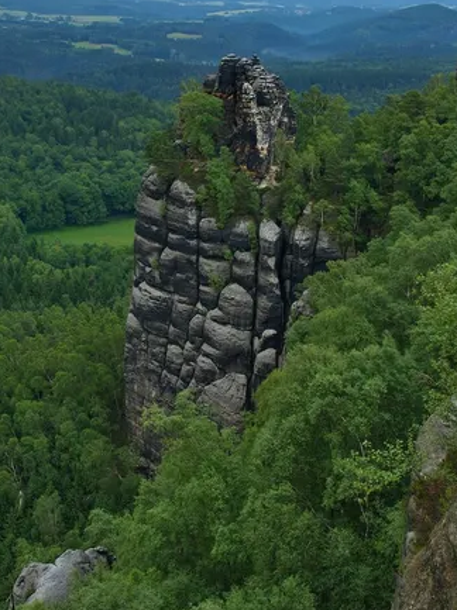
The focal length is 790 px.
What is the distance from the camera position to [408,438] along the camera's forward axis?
24.4m

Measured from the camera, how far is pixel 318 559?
22.0 meters

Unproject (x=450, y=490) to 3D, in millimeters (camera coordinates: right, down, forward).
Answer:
(5043, 4223, 18197)

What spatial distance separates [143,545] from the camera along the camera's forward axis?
2831cm

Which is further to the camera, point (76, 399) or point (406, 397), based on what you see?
point (76, 399)

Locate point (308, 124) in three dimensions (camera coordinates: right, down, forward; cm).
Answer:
(623, -1412, 6153)

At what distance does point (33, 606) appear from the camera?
87.5ft

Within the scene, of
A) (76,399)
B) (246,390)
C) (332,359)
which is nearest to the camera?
(332,359)

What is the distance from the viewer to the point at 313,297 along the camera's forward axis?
4489 cm

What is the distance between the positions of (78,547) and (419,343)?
3290 cm

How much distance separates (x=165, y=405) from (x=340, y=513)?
1433 inches

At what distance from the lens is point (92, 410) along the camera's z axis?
6535cm

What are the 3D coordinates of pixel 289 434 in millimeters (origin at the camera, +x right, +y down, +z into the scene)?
(1904, 4027, 24743)

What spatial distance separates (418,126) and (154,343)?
25033 millimetres

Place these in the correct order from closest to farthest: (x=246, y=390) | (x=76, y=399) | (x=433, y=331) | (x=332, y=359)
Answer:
(x=433, y=331) → (x=332, y=359) → (x=246, y=390) → (x=76, y=399)

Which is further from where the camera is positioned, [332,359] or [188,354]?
[188,354]

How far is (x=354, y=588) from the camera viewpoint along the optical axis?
830 inches

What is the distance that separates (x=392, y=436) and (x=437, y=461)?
484cm

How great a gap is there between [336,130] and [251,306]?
16.9m

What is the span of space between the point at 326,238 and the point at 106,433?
26.0 meters

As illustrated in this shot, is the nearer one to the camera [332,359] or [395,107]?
[332,359]

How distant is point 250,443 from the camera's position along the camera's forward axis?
3325cm

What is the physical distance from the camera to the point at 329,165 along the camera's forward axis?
5378 centimetres
